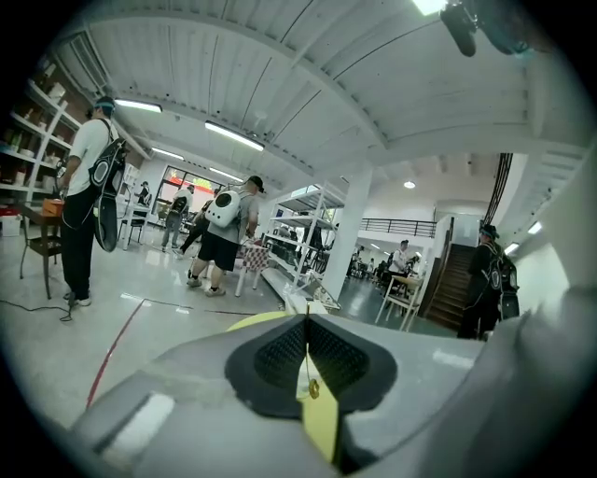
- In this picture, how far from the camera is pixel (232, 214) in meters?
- Roughly 1.44 meters.
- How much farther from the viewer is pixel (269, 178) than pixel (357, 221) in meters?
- It's 2.29 meters deeper.
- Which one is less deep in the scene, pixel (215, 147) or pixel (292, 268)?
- Pretty sure it's pixel (292, 268).
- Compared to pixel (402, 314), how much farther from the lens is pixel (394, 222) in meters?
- Approximately 3.03 meters.
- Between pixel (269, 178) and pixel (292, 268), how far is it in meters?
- About 3.33 meters.
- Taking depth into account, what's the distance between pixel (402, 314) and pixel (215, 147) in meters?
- They're about 5.57 meters apart.
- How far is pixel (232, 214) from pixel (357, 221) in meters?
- It's about 1.60 meters.
